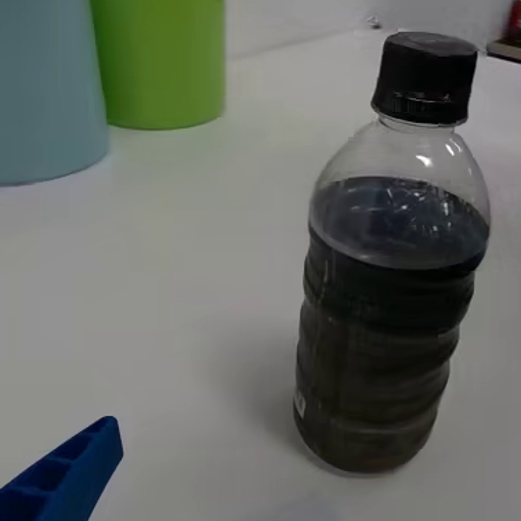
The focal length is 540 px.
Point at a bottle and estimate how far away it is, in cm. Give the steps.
Location: (391, 286)
Edges: (309, 246), (481, 260)
Span in the image = sqrt((481 - 309)^2 + (260 - 246)^2) = 173 px
Real span ≈ 6.3 cm
Distance = focal length * real span / span in the image = 540 * 6.3 / 173 = 19.7 cm
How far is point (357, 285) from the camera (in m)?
0.190
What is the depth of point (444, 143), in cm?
18.1
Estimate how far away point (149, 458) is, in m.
0.249
